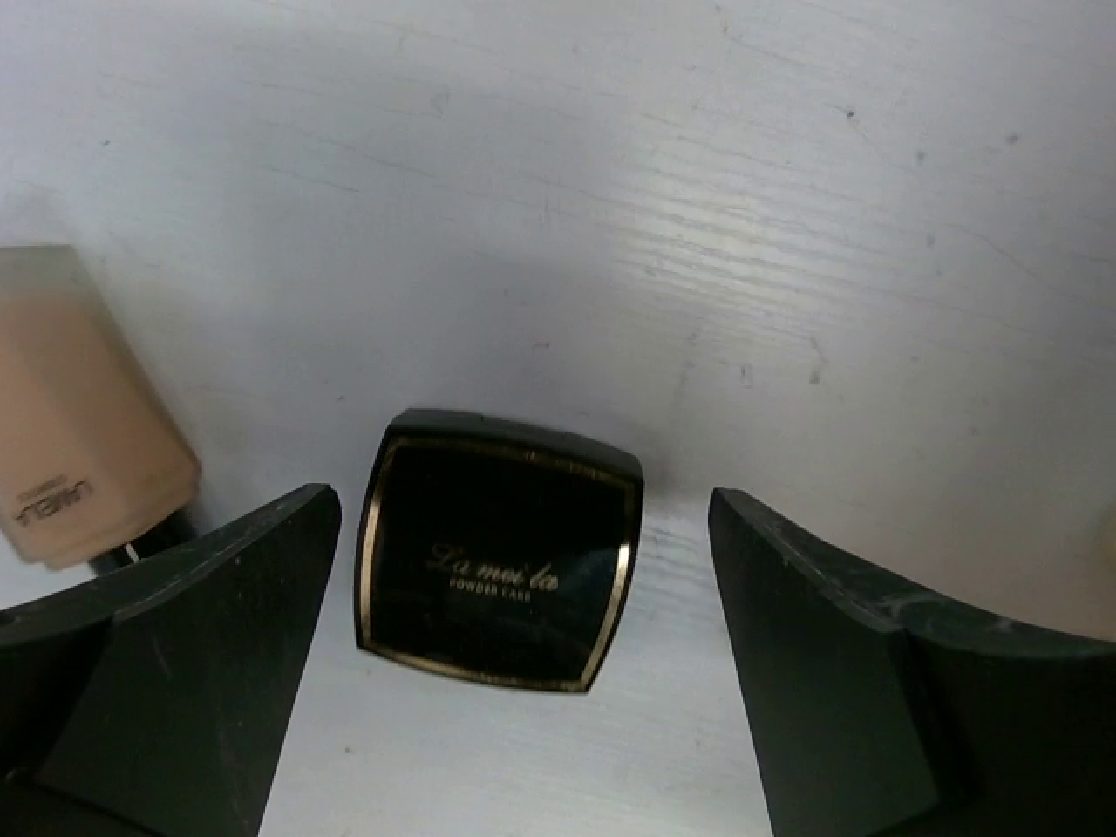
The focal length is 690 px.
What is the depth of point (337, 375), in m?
0.173
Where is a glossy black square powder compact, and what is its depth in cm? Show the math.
Pixel: (501, 523)
Edges: (361, 522), (628, 581)
Size in pixels = √((628 − 361)² + (581 − 522)²) = 273 px
Physical size ≈ 6.6 cm
Distance = focal length × physical size ÷ size in pixels = 690 × 6.6 ÷ 273 = 16.7 cm
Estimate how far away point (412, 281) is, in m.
0.167
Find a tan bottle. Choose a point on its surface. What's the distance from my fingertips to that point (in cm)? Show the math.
Where the fingertips would meet: pixel (520, 502), depth ≈ 14.9 cm
Tan bottle: pixel (98, 466), depth ≈ 15.0 cm
Ahead = object depth − fingertip depth = 15.0 − 14.9 = 0.1 cm
Right of the fingertips ≈ -9.4 cm
Down from the fingertips ≈ -0.8 cm
Straight-line distance = √(ahead² + right² + down²) = √(0.1² + (-9.4)² + (-0.8)²) = 9.4 cm
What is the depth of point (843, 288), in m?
0.163
